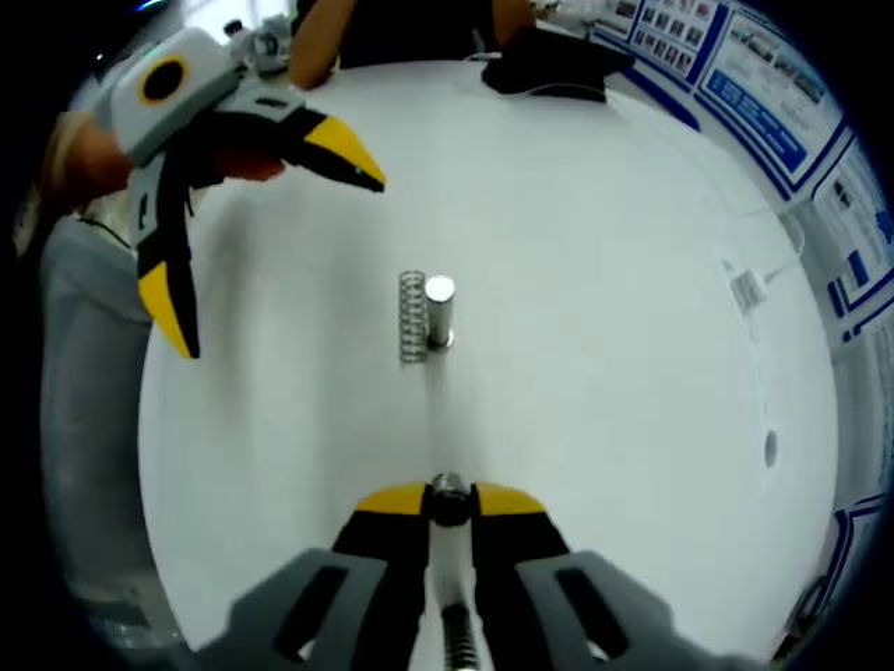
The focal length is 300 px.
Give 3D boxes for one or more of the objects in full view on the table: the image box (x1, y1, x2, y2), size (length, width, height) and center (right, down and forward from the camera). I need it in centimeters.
1. silver metal cylinder: [425, 275, 455, 349]; [1.4, 1.0, 5.8]; [-0.3, -0.7, 14.0] cm

